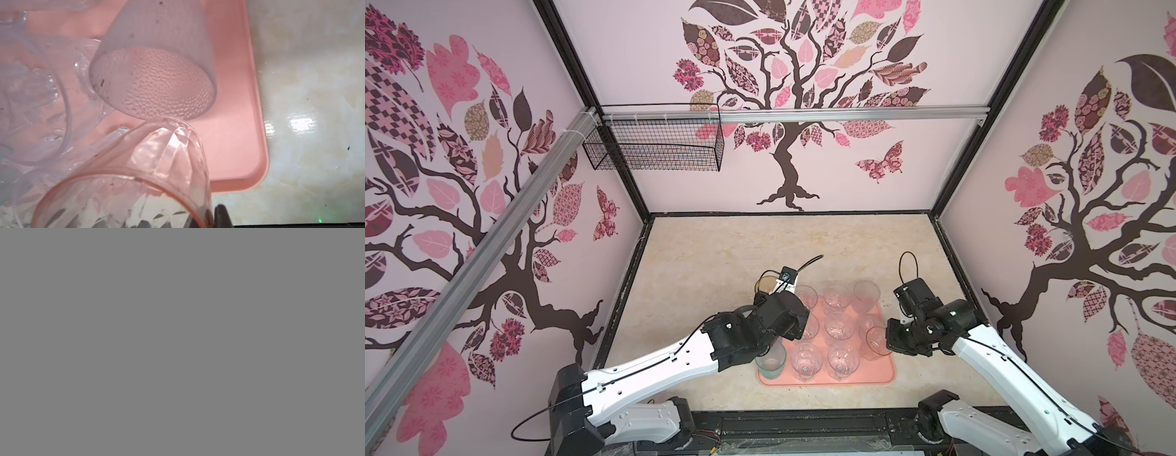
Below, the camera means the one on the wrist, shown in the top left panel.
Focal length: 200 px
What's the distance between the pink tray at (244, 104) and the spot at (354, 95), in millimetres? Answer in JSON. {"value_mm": 94}
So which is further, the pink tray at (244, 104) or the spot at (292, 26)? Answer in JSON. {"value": "pink tray at (244, 104)"}
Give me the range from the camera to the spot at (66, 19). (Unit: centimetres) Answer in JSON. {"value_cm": 21.2}
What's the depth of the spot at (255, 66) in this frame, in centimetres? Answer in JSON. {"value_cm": 17.3}
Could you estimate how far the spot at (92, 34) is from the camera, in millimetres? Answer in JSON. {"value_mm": 210}
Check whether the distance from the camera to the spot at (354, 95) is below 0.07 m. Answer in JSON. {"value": false}
